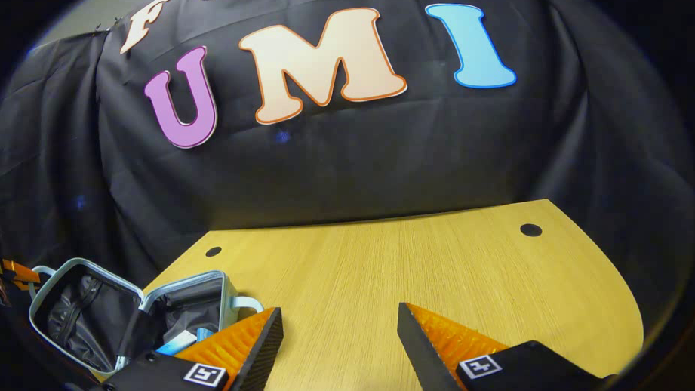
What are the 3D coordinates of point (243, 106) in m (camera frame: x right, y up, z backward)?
(-0.260, 0.259, -0.533)

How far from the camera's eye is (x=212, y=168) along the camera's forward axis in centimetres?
60.5

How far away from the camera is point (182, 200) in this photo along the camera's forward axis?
66.0 centimetres

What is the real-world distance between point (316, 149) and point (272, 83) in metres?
0.22

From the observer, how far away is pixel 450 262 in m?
0.44

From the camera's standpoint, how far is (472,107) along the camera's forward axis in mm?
492

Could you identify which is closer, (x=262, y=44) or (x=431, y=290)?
(x=431, y=290)

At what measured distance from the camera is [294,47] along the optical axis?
48.4 cm

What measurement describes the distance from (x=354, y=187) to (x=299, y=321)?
1.234 ft

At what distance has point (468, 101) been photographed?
488 millimetres

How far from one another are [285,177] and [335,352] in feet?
1.54

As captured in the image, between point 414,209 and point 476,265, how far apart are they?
24.6 centimetres

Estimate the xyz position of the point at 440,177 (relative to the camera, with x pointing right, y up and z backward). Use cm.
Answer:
(23.3, 5.4, -57.1)

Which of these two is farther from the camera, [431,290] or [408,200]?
[408,200]

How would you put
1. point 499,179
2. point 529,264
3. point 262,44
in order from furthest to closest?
1. point 499,179
2. point 262,44
3. point 529,264

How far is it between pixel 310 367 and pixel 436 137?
58.1cm

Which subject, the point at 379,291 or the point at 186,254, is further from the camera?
the point at 186,254

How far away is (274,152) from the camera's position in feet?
1.89

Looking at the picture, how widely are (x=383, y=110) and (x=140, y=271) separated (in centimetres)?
114.7

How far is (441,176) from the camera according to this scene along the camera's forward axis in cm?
57.0

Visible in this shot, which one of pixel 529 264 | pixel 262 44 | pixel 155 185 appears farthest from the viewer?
pixel 155 185

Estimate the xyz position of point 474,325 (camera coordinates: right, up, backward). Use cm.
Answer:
(20.3, -22.6, -28.7)

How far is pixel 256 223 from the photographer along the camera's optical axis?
2.216 ft
